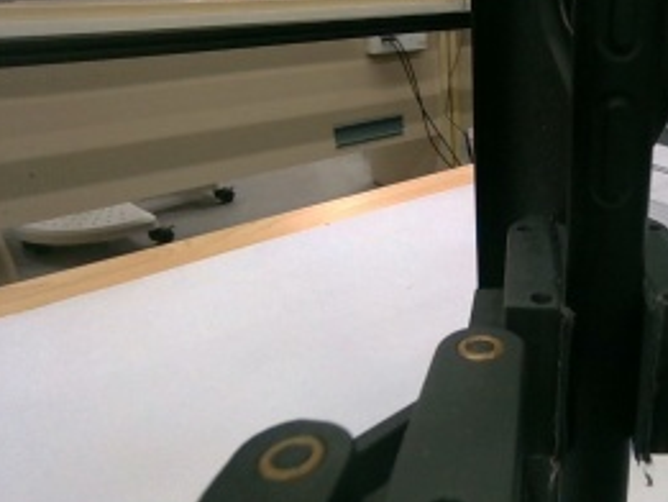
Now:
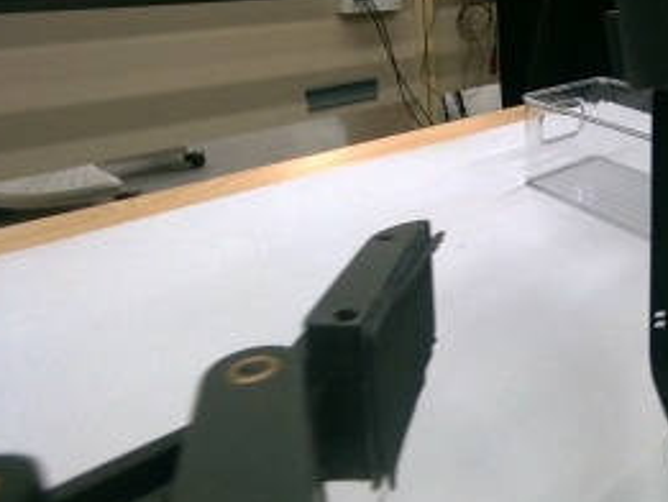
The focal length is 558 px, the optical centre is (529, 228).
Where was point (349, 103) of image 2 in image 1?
[376, 139]
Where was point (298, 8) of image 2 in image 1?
[328, 50]
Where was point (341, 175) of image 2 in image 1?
[388, 215]
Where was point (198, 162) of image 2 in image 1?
[227, 198]
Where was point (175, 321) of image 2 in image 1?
[245, 360]
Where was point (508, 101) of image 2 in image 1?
hidden
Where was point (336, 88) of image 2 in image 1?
[363, 125]
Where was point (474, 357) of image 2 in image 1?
hidden
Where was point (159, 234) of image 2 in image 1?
[222, 274]
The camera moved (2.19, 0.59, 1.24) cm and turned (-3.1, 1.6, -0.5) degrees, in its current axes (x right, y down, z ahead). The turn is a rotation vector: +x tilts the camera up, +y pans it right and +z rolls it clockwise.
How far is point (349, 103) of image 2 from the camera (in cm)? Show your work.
Match in image 1: (376, 139)
Lens distortion: small
With the camera's turn undone = (376, 139) rotated by (3.1, -1.6, 0.5) degrees = (358, 105)
Shift in x = 358 − 349 = 9 px, too small to triangulate
Depth by eye ≈ 158.4 cm
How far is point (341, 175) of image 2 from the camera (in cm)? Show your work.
Match in image 1: (388, 215)
Lens distortion: small
With the camera's turn undone = (388, 215) rotated by (3.1, -1.6, 0.5) degrees = (371, 183)
Shift in x = 371 − 341 = 30 px
Pixels from centre = 371 − 529 = -158 px
Depth = (focal length × move right − pixels from centre × move ahead) ÷ shift = (558 × 2.19 − (-158) × 1.24) ÷ 30 = (1222.02 − (-195.92)) ÷ 30 = 1417.94 ÷ 30 = 47.3 cm
